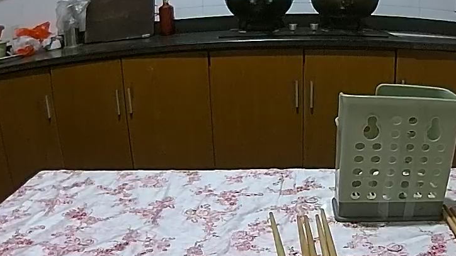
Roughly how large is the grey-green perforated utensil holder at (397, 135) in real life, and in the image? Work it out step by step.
Real size ≈ 15.8 cm
Edges: (394, 221), (401, 84)
Apparent size = √((401 − 394)² + (221 − 84)²) = 137 px
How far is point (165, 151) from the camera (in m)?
1.658
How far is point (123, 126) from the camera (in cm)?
161.6
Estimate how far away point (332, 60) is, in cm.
151.0
